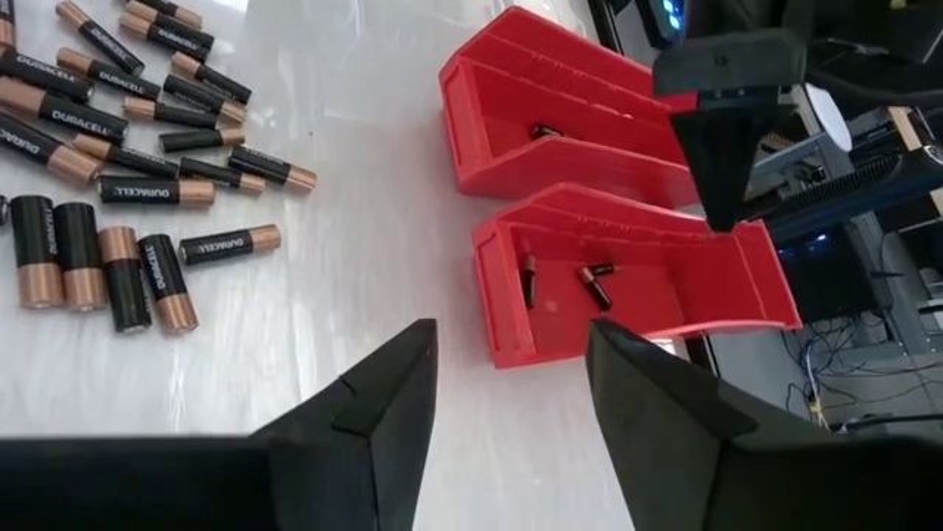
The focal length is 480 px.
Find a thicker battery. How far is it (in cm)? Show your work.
Location: (31, 207)
Endpoints: (31, 197), (43, 307)
Apparent size = sqrt((43 - 31)**2 + (307 - 197)**2) = 111 px
Actual size ~ 4.9 cm
Distance = focal length * actual size / apparent size = 480 * 4.9 / 111 = 21.2 cm
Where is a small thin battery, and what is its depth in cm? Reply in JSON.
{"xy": [214, 248], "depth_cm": 24.3}
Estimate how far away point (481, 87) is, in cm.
38.2
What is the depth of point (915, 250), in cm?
281.2
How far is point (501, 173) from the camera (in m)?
0.332
